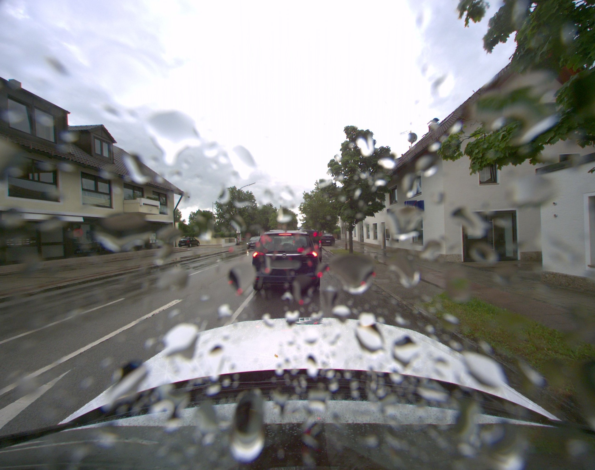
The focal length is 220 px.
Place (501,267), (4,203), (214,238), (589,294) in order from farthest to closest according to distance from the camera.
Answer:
(214,238)
(4,203)
(501,267)
(589,294)

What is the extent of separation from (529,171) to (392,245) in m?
8.72

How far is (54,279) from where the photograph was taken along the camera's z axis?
8.76m

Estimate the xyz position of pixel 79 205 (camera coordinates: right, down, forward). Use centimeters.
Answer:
(-1435, -177, 1440)

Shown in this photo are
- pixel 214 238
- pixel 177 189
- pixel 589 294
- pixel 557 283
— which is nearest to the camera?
pixel 589 294

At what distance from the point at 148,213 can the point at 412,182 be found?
68.1ft

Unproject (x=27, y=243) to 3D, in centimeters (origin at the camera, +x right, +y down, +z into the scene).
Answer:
(-1434, 48, 1163)

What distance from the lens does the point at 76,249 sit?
1398 centimetres

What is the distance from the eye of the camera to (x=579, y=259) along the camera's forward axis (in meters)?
5.25

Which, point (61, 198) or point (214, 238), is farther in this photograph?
point (214, 238)

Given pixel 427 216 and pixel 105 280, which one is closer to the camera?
pixel 105 280

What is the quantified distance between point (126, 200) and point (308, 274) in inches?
772

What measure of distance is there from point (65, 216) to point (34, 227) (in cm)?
135

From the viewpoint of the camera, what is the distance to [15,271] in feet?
33.3

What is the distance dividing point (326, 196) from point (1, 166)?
17111mm

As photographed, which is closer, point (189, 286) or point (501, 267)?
point (189, 286)

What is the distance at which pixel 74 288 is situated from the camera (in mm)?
7528

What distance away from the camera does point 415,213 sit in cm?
1340

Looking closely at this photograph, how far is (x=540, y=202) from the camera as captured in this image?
6046mm

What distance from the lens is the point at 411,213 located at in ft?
45.9

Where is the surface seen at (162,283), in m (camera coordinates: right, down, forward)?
(-4.67, 1.63, 7.47)

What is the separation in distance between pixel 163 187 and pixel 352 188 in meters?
18.6

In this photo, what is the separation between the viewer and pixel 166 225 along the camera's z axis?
24.1 metres
